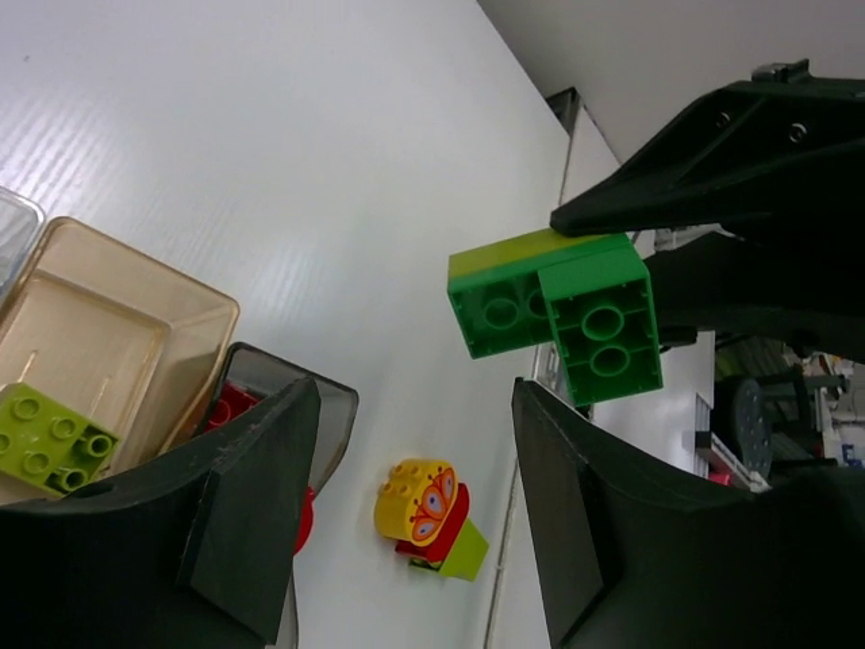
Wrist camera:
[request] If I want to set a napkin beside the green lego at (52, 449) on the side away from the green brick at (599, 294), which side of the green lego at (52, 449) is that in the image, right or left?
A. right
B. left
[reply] B
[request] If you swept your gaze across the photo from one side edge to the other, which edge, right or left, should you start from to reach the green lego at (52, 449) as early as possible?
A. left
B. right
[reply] A
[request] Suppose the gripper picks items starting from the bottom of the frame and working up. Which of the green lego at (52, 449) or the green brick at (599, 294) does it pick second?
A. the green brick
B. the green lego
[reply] A
